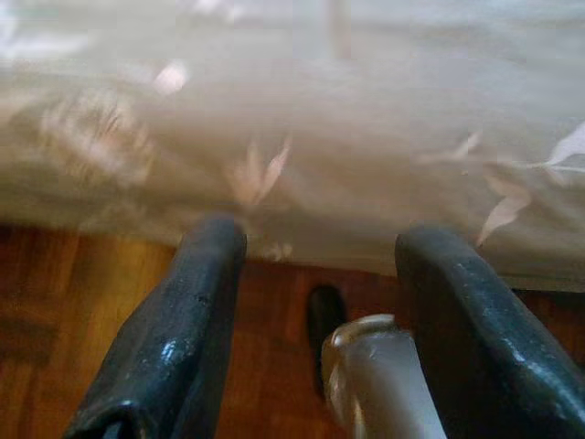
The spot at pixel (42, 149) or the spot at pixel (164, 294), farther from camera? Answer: the spot at pixel (42, 149)
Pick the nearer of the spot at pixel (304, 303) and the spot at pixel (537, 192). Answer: the spot at pixel (537, 192)
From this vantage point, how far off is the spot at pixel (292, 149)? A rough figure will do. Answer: 0.27 m
